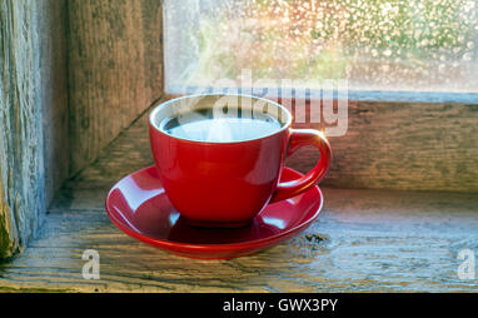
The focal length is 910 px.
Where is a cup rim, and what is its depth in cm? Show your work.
Position in the image: (218, 94)
Endpoints: (149, 117), (292, 117)
Size in pixels = 292 - 149 = 143 px
True size ~ 9.4 cm
Depth = focal length * true size / size in pixels = 910 * 9.4 / 143 = 59.8 cm
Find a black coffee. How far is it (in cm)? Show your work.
Position in the image: (220, 125)
Endpoints: (160, 127), (280, 125)
Size in pixels = sqrt((280 - 160)**2 + (127 - 125)**2) = 120 px
True size ~ 8.2 cm
Depth = focal length * true size / size in pixels = 910 * 8.2 / 120 = 62.2 cm
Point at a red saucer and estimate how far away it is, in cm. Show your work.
Position in the image: (185, 239)
Endpoints: (108, 214), (308, 224)
Size in pixels = sqrt((308 - 108)**2 + (224 - 214)**2) = 200 px
True size ~ 13.5 cm
Depth = focal length * true size / size in pixels = 910 * 13.5 / 200 = 61.4 cm
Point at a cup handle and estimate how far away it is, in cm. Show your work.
Position in the image: (314, 172)
Endpoints: (287, 198), (319, 132)
Size in pixels = sqrt((319 - 287)**2 + (198 - 132)**2) = 73 px
True size ~ 5.0 cm
Depth = focal length * true size / size in pixels = 910 * 5.0 / 73 = 62.3 cm
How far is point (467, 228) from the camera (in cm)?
65.7
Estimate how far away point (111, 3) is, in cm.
66.4
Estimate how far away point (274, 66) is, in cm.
70.1
